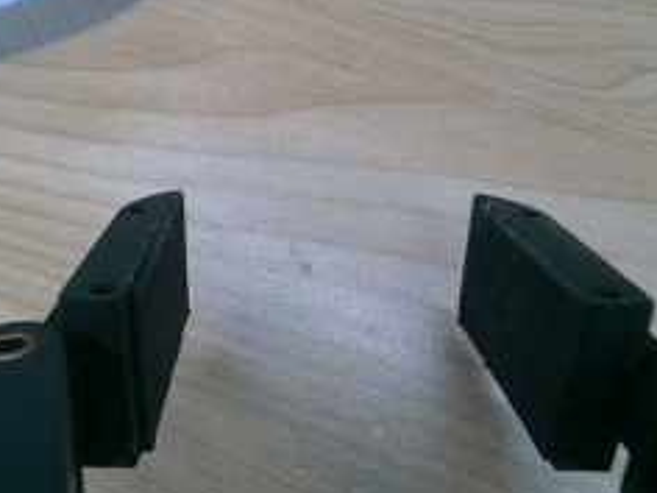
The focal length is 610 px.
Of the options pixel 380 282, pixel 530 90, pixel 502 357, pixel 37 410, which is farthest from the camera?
pixel 530 90

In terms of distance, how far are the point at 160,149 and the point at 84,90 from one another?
0.030 metres

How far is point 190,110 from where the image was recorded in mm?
145

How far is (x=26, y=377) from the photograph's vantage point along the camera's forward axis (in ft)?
0.197

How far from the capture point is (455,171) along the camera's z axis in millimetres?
135

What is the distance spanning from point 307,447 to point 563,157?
0.083 metres

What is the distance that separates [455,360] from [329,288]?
2.7 cm

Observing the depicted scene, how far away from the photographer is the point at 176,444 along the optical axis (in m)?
0.106

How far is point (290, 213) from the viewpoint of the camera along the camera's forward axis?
13.0 centimetres

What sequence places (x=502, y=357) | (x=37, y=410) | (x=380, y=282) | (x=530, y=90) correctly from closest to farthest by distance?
(x=37, y=410), (x=502, y=357), (x=380, y=282), (x=530, y=90)

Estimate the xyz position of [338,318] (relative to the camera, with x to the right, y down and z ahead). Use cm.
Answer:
(0.2, 1.4, 11.8)

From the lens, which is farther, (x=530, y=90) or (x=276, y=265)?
(x=530, y=90)

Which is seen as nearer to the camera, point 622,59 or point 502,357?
point 502,357

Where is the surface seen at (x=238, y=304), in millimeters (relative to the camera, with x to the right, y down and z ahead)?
(-18, 11, 119)

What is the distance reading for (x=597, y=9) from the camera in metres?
0.160

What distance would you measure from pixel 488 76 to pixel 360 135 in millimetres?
36

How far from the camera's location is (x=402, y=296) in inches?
4.72

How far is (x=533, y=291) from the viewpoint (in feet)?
0.270

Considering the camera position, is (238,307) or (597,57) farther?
(597,57)

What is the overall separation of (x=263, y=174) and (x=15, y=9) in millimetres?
81

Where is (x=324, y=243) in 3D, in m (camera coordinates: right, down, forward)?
(-0.001, -0.001, 0.126)

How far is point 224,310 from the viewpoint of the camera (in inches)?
4.68

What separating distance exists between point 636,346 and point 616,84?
93 mm
